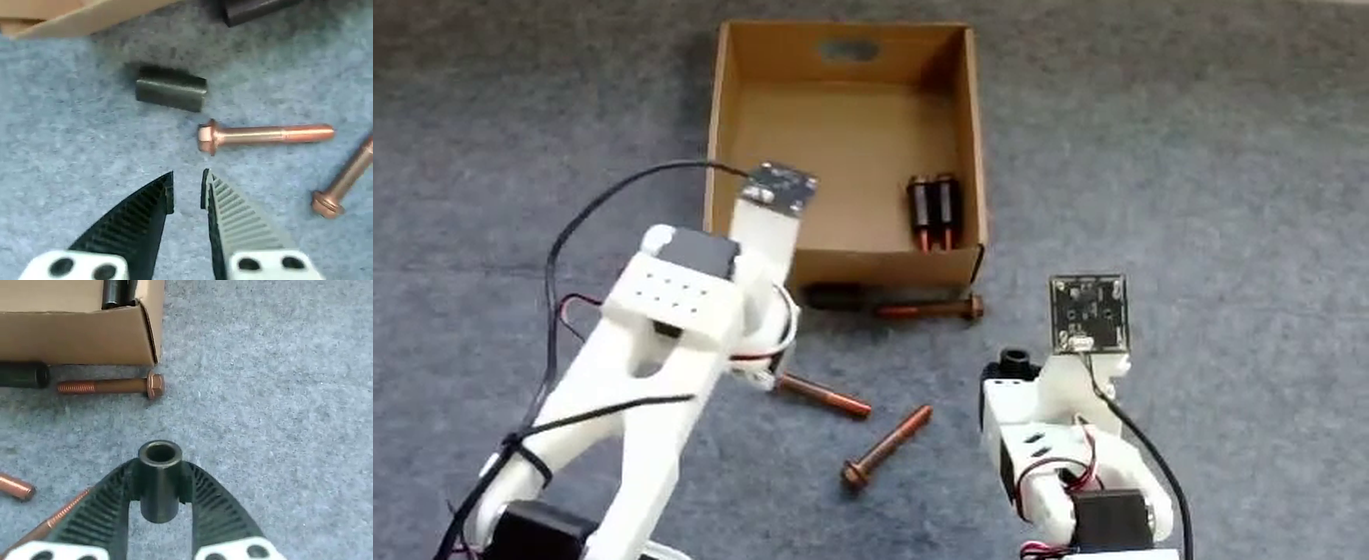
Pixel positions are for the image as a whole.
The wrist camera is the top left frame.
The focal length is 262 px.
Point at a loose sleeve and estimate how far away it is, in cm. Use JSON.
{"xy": [171, 95], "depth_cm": 13.0}
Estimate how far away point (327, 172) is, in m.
0.159
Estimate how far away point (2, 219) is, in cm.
18.0
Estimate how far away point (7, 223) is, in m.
0.181
